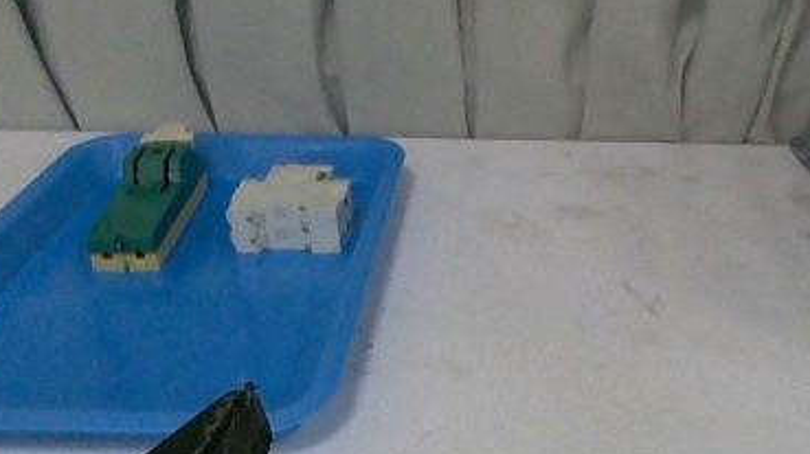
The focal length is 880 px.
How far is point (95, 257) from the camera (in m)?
0.563
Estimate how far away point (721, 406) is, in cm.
47.6
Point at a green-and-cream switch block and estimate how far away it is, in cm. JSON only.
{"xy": [148, 209], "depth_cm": 58.5}
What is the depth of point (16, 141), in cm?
74.0
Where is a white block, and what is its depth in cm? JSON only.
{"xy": [290, 213], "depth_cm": 57.9}
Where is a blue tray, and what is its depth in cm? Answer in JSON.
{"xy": [27, 336], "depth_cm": 51.5}
